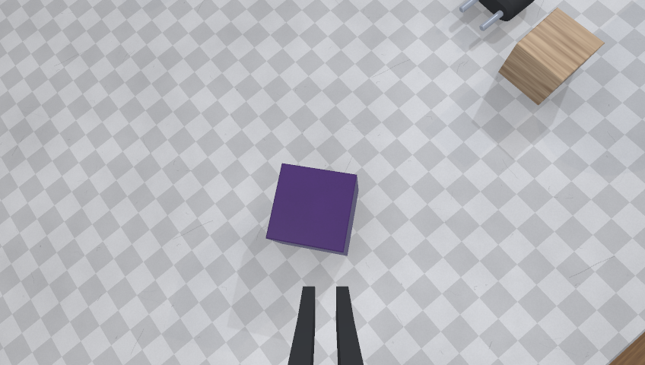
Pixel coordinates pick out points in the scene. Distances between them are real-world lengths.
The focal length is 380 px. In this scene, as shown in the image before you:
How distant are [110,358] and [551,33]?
328mm

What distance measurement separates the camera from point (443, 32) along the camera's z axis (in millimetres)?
264

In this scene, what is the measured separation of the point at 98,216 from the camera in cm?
26.2

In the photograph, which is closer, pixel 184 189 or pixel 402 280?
pixel 402 280

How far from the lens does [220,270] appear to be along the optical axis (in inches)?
9.62

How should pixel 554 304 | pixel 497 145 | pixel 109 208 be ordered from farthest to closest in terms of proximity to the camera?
pixel 109 208 → pixel 497 145 → pixel 554 304

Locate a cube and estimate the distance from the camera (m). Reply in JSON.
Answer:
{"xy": [313, 209], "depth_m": 0.204}

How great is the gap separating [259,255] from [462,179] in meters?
0.137

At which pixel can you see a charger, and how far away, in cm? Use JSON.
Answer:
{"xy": [498, 9], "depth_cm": 25.3}

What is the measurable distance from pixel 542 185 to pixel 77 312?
0.997ft

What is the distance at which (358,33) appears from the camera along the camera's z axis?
0.891ft

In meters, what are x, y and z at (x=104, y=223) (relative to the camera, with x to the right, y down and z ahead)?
(-0.148, 0.028, 0.260)

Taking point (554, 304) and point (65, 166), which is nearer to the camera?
point (554, 304)

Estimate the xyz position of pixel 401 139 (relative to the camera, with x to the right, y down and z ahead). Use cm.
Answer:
(5.1, -2.8, 25.0)

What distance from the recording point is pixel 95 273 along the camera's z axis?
0.253 m

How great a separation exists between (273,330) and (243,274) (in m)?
0.039

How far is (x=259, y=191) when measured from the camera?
253 mm

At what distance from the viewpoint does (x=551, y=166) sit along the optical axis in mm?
236

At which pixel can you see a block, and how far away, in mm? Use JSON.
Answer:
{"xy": [549, 55], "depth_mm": 217}

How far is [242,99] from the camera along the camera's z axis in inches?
10.63
